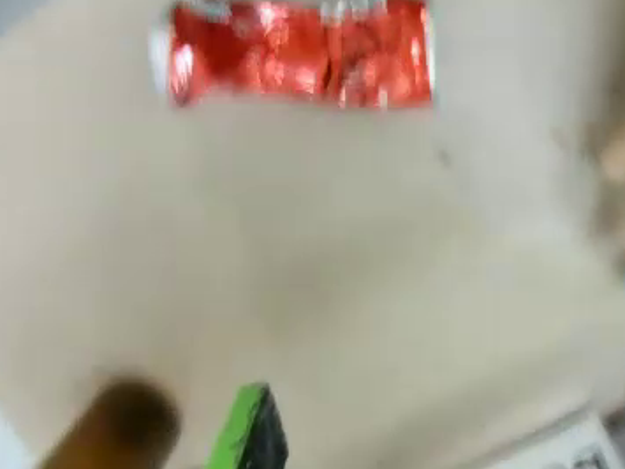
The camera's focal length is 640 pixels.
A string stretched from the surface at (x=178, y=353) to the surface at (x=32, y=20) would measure 0.200 meters.
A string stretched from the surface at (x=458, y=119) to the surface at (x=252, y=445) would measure 0.218 meters.
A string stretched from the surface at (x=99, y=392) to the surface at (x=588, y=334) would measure 0.282 meters.
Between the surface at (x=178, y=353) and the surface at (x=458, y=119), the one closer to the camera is the surface at (x=458, y=119).
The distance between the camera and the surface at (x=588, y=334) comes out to 0.321 meters.
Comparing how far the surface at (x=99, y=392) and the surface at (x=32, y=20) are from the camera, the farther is the surface at (x=99, y=392).
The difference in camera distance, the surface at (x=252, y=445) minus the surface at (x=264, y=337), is -0.217 meters.
